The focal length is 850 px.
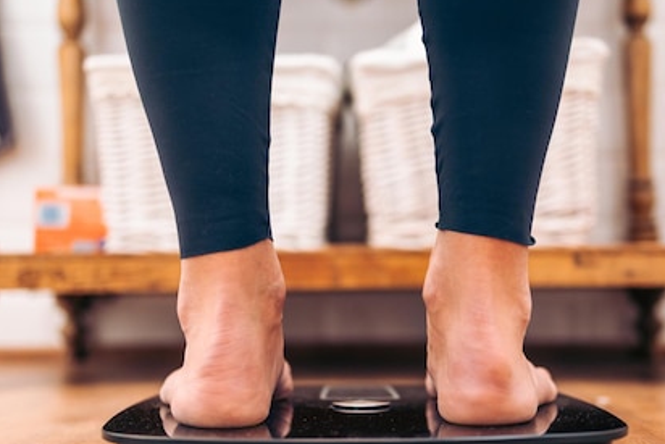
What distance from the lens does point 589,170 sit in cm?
122

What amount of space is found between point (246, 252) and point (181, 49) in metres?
0.15

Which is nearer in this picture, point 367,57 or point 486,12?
point 486,12

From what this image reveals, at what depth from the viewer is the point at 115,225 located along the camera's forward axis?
125cm

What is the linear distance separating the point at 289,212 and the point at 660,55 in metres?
0.84

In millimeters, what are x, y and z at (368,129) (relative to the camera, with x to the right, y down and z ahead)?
(54, -134, 1250)

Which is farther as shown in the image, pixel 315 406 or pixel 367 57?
pixel 367 57

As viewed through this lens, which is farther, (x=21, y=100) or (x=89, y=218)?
(x=21, y=100)

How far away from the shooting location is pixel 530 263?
112cm

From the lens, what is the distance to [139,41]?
61 centimetres

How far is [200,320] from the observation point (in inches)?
25.6

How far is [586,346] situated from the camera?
5.27 ft

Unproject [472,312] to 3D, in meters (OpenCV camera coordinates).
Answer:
(0.11, 0.07, 0.63)

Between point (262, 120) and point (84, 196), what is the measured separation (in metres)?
0.82

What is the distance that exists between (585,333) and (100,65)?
995 mm

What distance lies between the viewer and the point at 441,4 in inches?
23.5

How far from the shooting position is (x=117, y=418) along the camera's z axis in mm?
695

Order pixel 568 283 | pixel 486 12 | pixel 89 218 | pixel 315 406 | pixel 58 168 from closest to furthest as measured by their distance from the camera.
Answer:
1. pixel 486 12
2. pixel 315 406
3. pixel 568 283
4. pixel 89 218
5. pixel 58 168

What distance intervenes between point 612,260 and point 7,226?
1127 millimetres

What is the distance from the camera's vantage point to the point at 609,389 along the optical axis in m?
1.12

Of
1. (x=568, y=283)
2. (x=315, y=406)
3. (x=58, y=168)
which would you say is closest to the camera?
(x=315, y=406)

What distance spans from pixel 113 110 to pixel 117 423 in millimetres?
697

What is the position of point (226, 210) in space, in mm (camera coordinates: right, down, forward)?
(-76, -8, 615)
